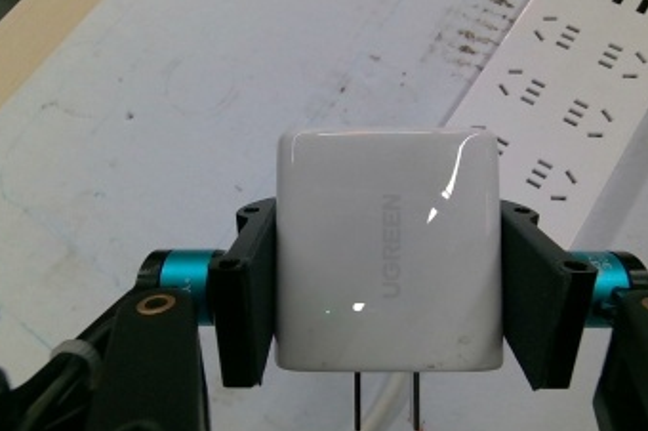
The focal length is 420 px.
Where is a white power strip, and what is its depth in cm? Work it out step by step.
Location: (563, 92)
Opposite edges: (501, 44), (637, 122)
Span in the image = sqrt((637 - 501)**2 + (122 - 44)**2) = 157 px
Physical span ~ 8.4 cm
Distance = focal length * physical span / span in the image = 420 * 8.4 / 157 = 22.5 cm
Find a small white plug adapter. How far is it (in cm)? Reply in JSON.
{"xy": [391, 266], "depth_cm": 7.7}
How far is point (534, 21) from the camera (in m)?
0.24
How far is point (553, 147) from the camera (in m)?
0.22
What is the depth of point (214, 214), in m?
0.26
